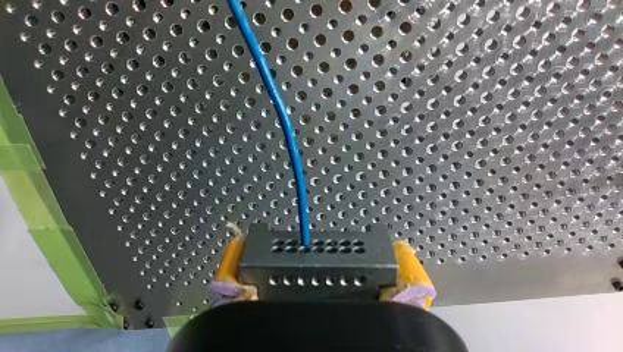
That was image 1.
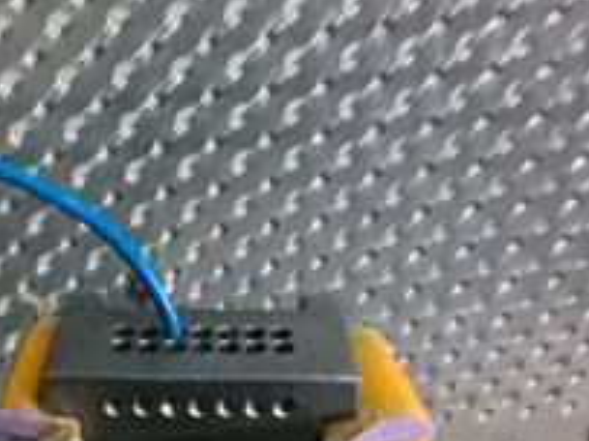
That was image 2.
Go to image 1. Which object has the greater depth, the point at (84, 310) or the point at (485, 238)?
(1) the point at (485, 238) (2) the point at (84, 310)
2
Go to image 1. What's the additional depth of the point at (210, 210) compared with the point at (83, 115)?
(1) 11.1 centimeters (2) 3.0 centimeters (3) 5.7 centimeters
3
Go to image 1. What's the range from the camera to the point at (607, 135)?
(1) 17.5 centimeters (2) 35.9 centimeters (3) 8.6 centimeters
2
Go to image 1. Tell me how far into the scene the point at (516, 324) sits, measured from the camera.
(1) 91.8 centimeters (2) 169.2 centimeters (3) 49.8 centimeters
3
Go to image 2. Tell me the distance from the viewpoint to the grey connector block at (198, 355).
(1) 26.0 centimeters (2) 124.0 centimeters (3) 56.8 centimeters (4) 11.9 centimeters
4
